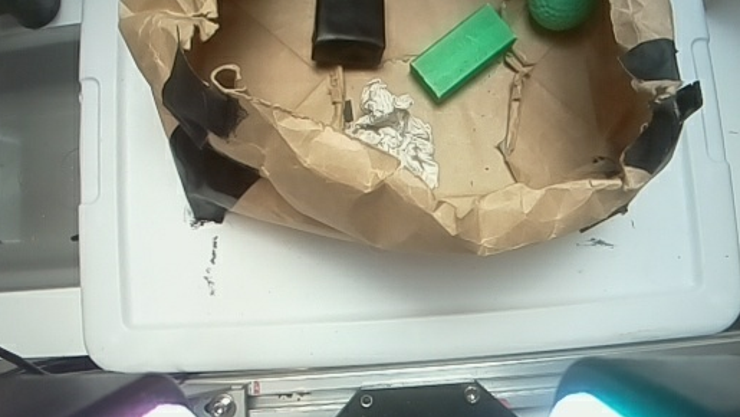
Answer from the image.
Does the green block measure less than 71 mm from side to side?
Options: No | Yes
Yes
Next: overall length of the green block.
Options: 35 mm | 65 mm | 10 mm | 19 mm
65 mm
